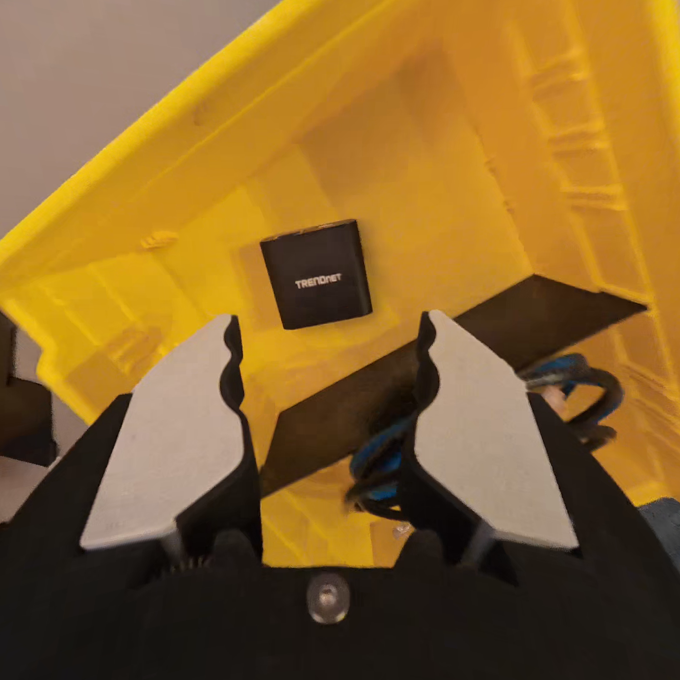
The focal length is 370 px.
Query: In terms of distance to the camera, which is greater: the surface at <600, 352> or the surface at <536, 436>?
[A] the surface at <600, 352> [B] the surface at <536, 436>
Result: [A]
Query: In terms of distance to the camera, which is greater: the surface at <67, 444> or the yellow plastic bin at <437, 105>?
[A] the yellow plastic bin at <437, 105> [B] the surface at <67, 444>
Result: [B]
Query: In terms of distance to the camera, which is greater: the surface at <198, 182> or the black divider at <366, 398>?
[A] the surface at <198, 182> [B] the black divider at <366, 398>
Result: [B]
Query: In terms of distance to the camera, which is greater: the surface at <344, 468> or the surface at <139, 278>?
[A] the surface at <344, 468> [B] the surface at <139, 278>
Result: [A]
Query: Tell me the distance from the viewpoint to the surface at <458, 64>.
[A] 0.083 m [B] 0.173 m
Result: [B]
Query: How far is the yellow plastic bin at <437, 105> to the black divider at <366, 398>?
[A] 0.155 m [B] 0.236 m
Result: [A]
